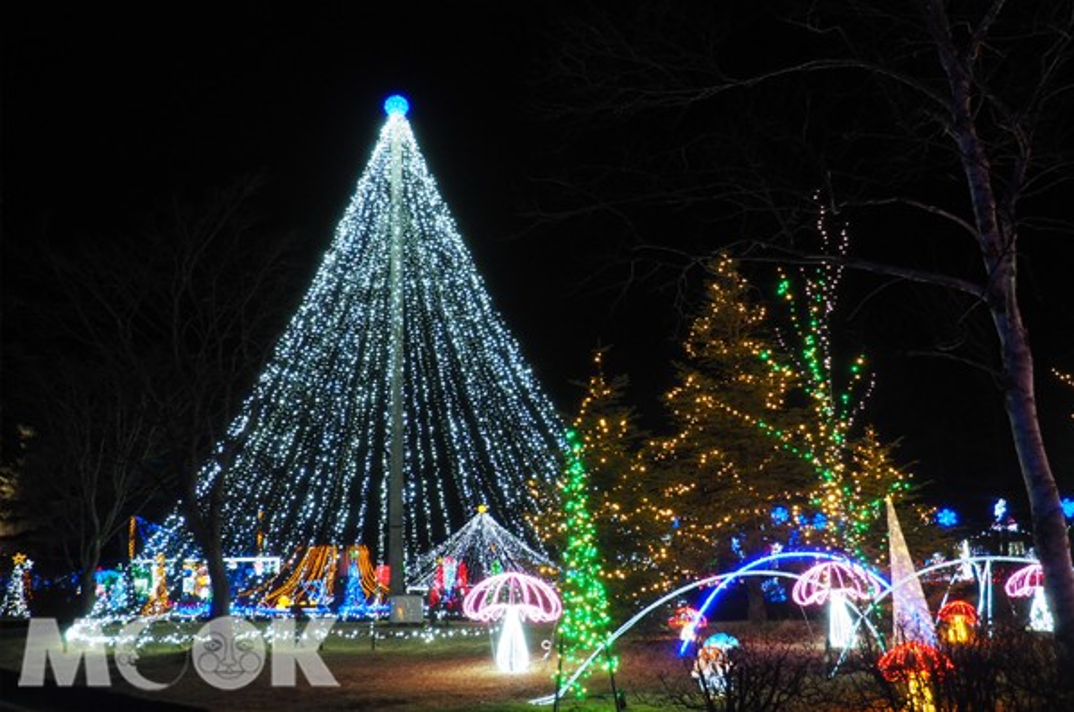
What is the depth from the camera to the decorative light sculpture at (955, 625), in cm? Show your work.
Opposite edges: (957, 599), (957, 645)
True span across the line of sight ≈ 33.1 cm
Span in the image = 645 - 599 = 46 px
Focal length ≈ 1030 px
Depth = focal length · true span / span in the image = 1030 · 33.1 / 46 = 741.2 cm
